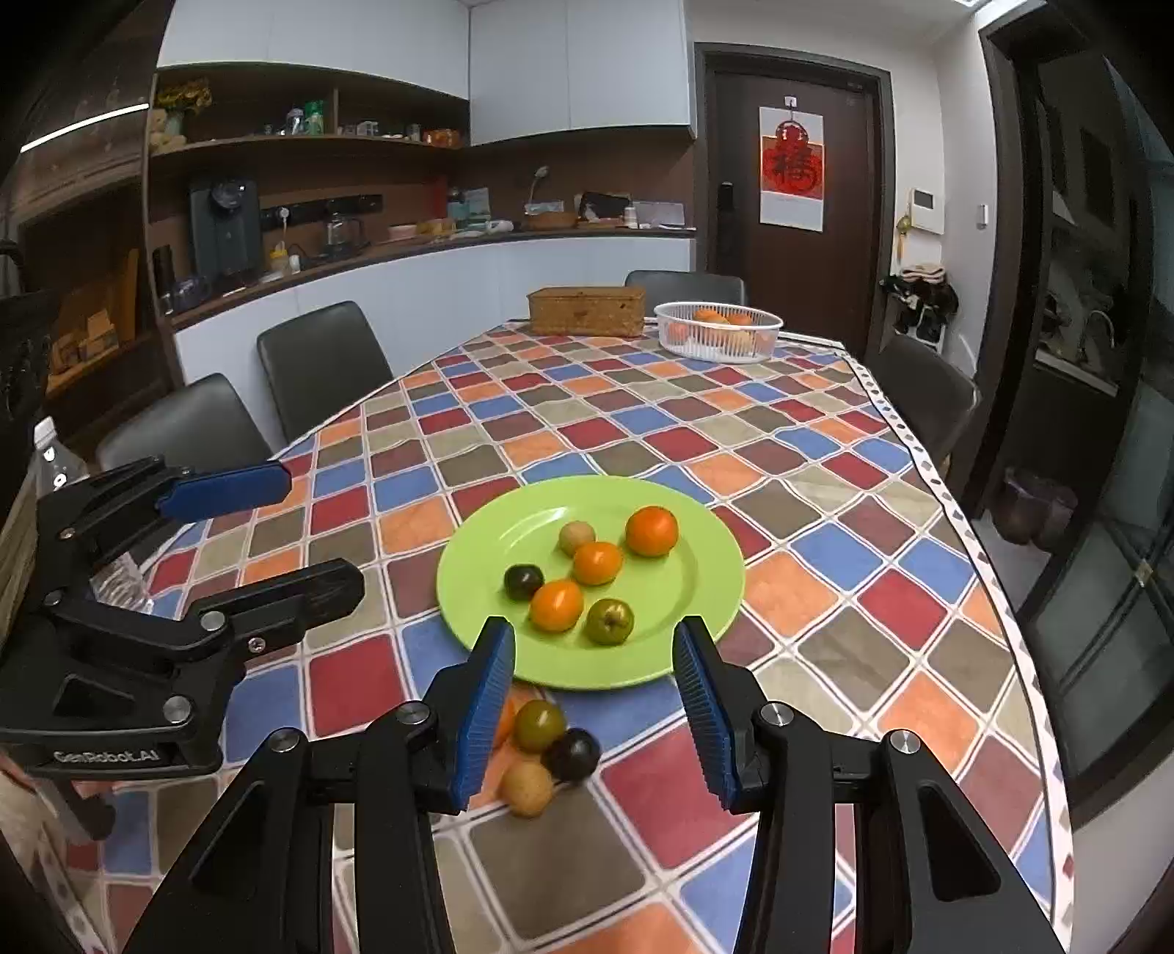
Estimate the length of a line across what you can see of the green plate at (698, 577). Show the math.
Real size ≈ 21.2 cm
Edges: (436, 583), (743, 583)
Size in pixels = 743 − 436 = 307 px
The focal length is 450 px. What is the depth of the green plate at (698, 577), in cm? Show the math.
Depth = focal length × real size ÷ size in pixels = 450 × 21.2 ÷ 307 = 31.1 cm
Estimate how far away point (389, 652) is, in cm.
27.1
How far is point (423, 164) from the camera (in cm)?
167.9
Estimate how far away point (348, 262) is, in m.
1.07
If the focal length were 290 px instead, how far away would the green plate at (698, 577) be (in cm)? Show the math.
Depth = focal length × real size ÷ size in pixels = 290 × 21.2 ÷ 307 = 20.0 cm
